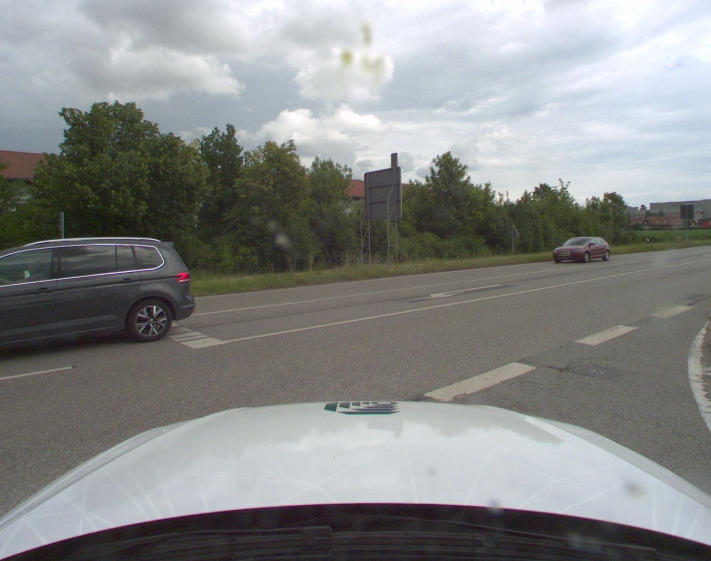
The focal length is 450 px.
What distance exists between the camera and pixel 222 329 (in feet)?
26.7

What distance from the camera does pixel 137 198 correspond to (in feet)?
67.8

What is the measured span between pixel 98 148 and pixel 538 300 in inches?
744

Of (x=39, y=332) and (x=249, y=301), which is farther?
(x=249, y=301)

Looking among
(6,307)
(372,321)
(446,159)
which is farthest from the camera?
(446,159)

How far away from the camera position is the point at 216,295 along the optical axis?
14.1 meters

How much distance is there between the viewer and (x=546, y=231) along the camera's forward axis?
42.1 meters

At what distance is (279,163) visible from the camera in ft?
83.9

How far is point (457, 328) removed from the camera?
7.52 metres

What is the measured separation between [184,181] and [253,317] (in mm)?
13784

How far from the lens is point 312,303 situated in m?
11.3

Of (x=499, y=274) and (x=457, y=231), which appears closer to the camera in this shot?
(x=499, y=274)

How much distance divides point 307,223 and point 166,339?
59.8 ft

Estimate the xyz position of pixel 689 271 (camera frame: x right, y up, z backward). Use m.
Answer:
(12.27, 0.34, -16.56)

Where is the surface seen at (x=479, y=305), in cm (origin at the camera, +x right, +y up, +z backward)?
(271, -52, -996)

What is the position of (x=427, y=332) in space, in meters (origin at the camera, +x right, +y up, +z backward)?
(1.11, -0.79, -7.11)

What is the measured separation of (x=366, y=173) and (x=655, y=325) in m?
16.3

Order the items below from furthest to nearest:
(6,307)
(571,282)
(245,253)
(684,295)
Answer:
(245,253), (571,282), (684,295), (6,307)

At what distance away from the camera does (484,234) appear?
38.2 m

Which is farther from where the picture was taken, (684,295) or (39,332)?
(684,295)

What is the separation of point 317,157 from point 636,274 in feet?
81.3

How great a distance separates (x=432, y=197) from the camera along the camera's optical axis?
3542 centimetres

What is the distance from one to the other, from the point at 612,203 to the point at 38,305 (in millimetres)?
62316
